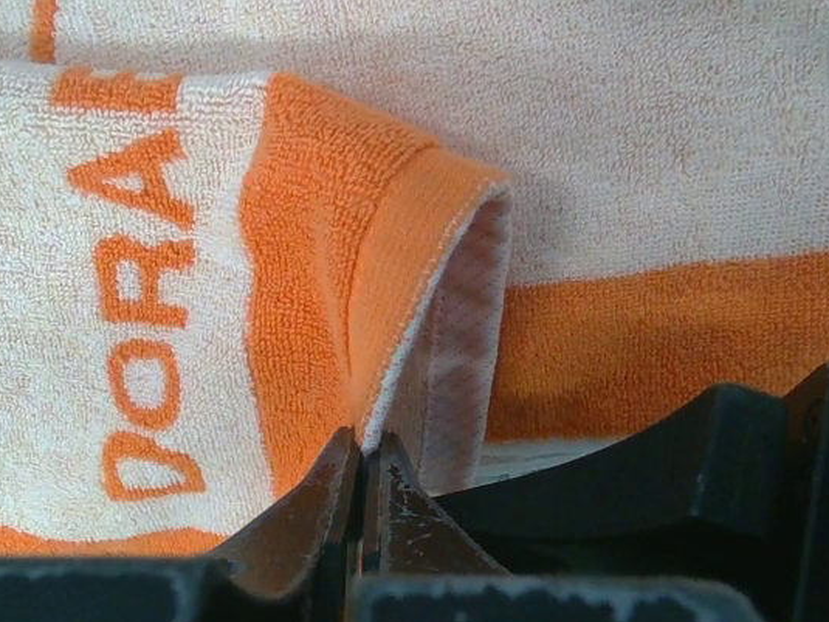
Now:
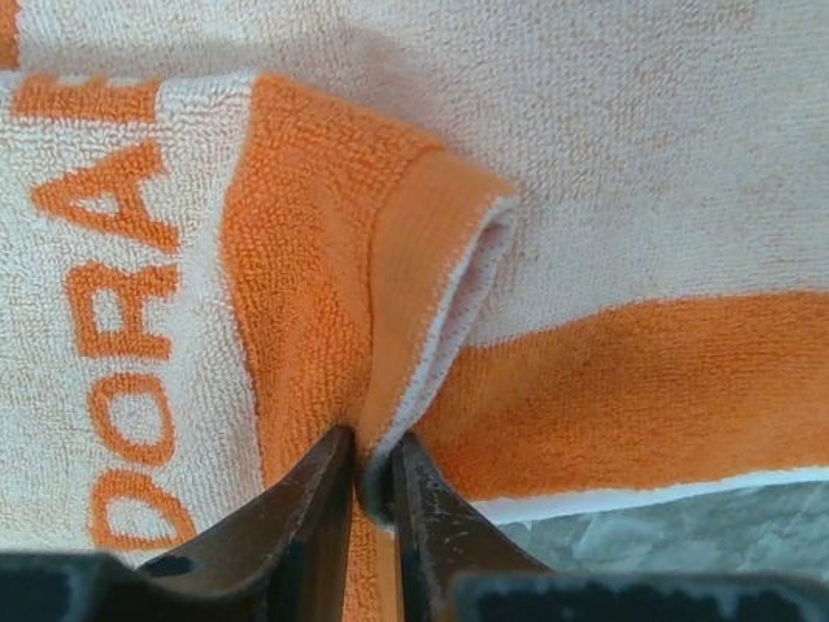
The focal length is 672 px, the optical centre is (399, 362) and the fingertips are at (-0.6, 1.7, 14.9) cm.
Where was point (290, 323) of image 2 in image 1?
[292, 303]
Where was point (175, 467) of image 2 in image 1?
[181, 428]
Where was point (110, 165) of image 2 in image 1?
[136, 150]
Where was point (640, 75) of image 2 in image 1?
[629, 54]
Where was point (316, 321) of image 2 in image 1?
[313, 304]
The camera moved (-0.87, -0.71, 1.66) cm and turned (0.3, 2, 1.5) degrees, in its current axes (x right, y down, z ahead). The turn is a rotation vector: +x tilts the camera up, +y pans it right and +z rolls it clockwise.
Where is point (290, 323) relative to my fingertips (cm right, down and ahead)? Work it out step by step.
In image 1: (292, 303)
Lens distortion: small
Corrected for the turn = (292, 303) rotated by (-0.3, -2, -1.5) degrees = (266, 309)
Disparity in x = 266 - 290 = -24 px
Pixels from centre = 266 - 399 = -133 px
Depth = (focal length * move right - pixels from centre * move ahead) / disparity = (672 * (-0.87) - (-133) * 1.66) / (-24) = (-584.64 - (-220.78)) / (-24) = -363.86 / (-24) = 15.2 cm
Right of the camera = (x - centre x) * depth / focal length = (290 - 399) * 15.2 / 672 = -2.5 cm
Down from the camera = (y - centre y) * depth / focal length = (323 - 362) * 15.2 / 672 = -0.9 cm
From the fingertips = (right, down, depth) - fingertips = (-2.5, -0.9, 15.2) - (-0.6, 1.7, 14.9) = (-1.9, -2.6, 0.3) cm
Would closing now pinch that exact spot? no
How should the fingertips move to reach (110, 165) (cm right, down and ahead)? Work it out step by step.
In image 1: (136, 150)
Lens distortion: small
Corrected for the turn = (136, 150) rotated by (-0.3, -2, -1.5) degrees = (103, 158)
Disparity in x = 103 - 110 = -7 px, too small to triangulate
Depth ~ 13.7 cm
Right of the camera = (x - centre x) * depth / focal length = (110 - 399) * 13.7 / 672 = -5.9 cm
Down from the camera = (y - centre y) * depth / focal length = (165 - 362) * 13.7 / 672 = -4.0 cm
From the fingertips = (right, down, depth) - fingertips = (-5.9, -4.0, 13.7) - (-0.6, 1.7, 14.9) = (-5.3, -5.7, -1.2) cm
Would closing now pinch that exact spot? no
